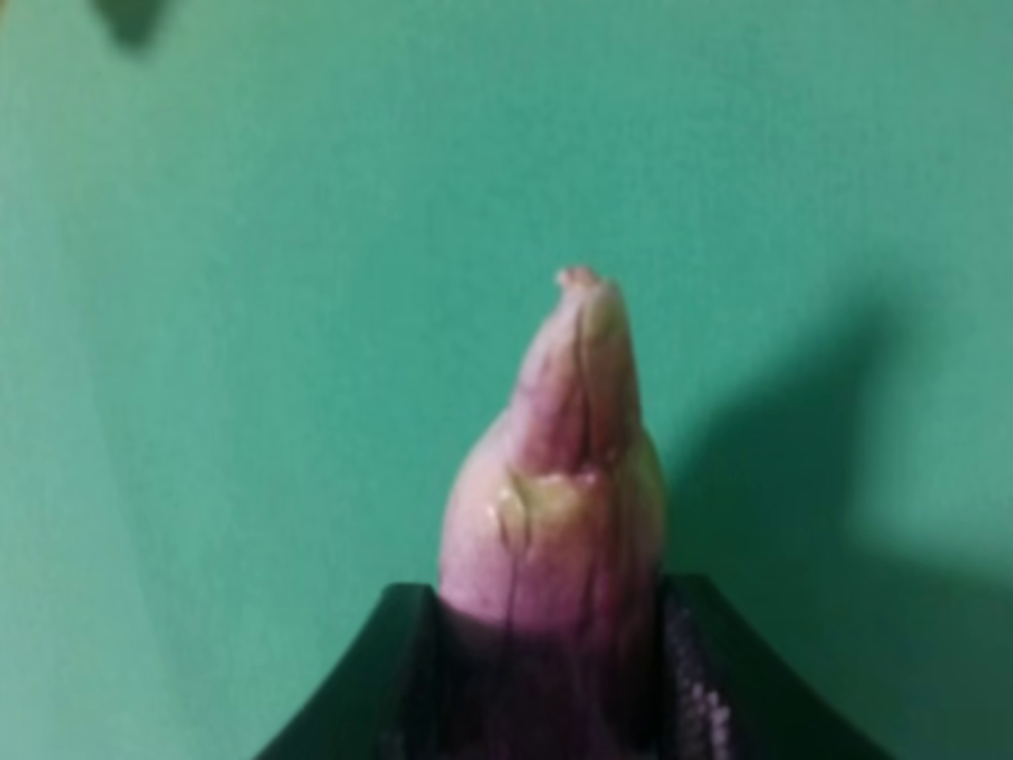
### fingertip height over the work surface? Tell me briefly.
The tips are 1.4in up.

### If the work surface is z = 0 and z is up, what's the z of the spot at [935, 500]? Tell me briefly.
It's 0.0in up.

